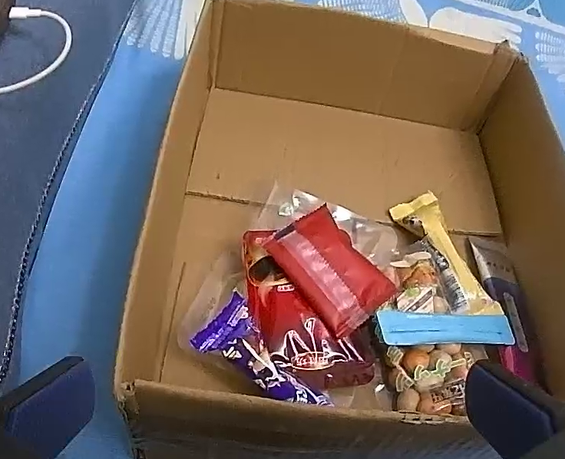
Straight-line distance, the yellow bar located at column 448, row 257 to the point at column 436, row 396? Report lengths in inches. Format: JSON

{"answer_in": 4.4}

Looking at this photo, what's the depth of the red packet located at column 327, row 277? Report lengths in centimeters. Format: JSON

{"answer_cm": 37.1}

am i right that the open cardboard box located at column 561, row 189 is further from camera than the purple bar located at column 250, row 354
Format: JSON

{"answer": true}

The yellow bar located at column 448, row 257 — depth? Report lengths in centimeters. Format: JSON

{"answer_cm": 41.0}

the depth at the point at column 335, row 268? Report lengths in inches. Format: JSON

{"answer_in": 14.8}

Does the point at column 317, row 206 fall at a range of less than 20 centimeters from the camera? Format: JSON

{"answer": false}

